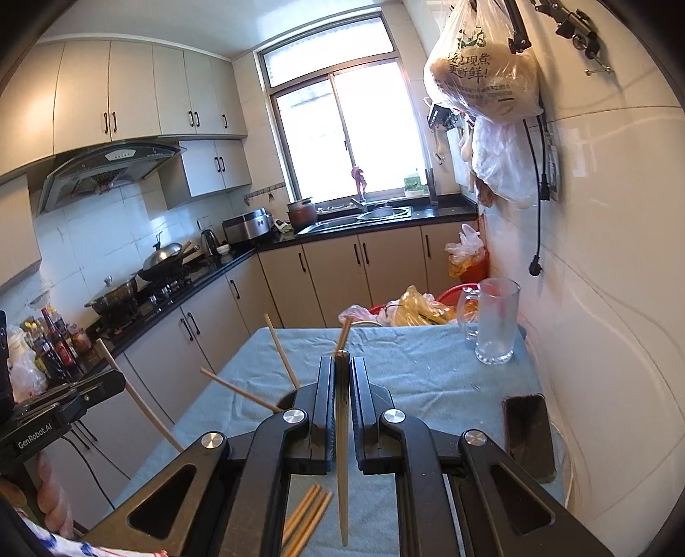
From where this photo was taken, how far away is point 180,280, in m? 1.353 meters
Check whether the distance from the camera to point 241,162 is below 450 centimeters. yes
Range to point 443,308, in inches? 36.1 inches
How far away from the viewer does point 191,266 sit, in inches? 67.2 inches
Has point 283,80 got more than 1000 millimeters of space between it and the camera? yes
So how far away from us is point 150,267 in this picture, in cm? 118.7 centimeters
